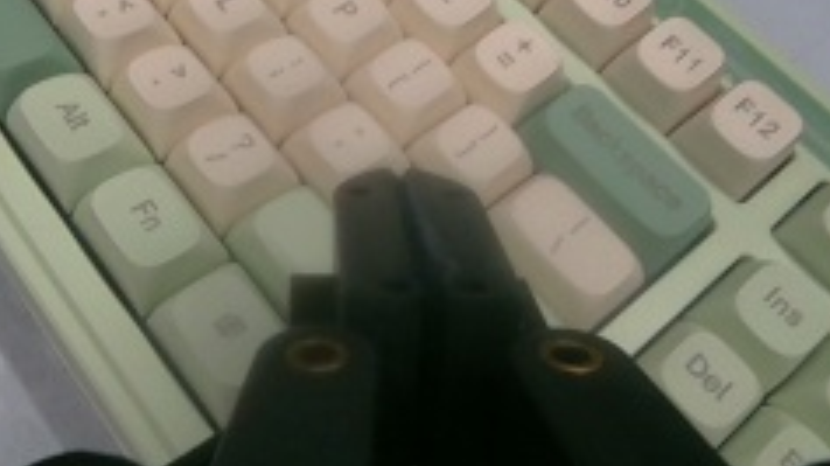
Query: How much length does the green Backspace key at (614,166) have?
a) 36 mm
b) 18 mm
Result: a)
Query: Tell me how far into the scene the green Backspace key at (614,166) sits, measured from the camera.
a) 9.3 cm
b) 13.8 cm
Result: b)
